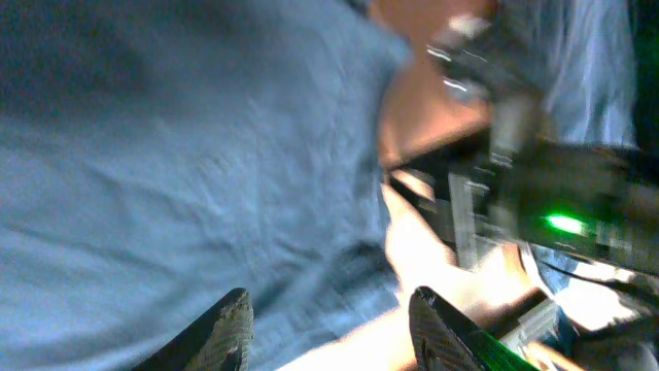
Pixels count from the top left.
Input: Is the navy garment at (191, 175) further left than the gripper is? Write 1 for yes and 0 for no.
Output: 1
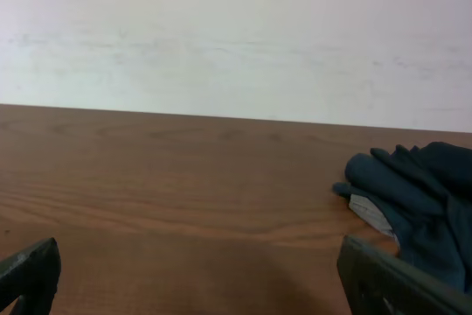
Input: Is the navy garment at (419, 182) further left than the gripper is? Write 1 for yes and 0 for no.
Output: 0
